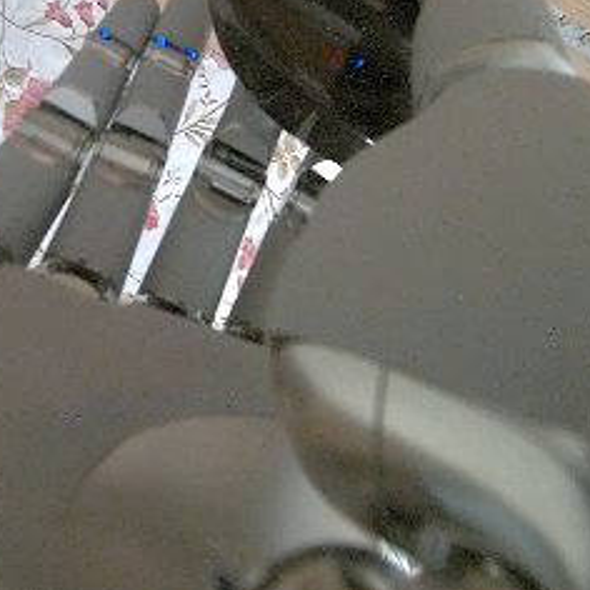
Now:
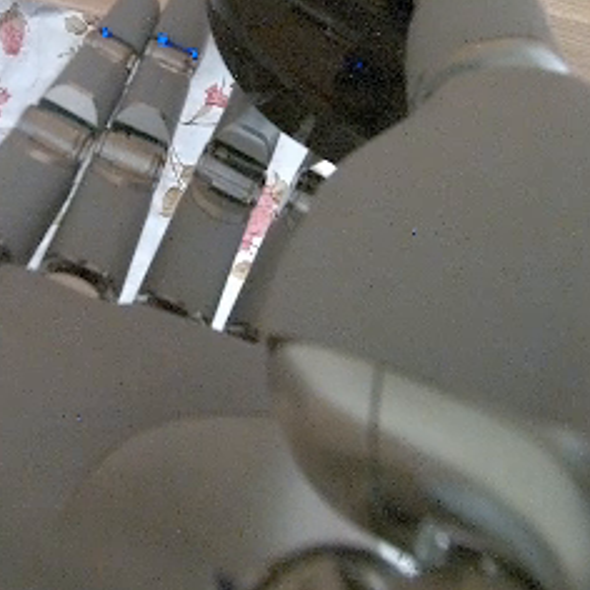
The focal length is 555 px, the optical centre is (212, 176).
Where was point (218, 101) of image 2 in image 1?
[67, 21]
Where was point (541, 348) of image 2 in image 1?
on the gripper
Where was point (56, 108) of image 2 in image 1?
on the gripper
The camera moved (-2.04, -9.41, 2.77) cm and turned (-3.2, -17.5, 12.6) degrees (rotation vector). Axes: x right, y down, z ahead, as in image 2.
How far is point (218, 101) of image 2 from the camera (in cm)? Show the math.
In image 1: (67, 21)
Lens distortion: small, but non-square pixels can throw off triangulation
Depth ≈ 55.8 cm
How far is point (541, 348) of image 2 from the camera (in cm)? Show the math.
In image 1: it moves with the camera, so can't triangulate
Depth ≈ 4.6 cm
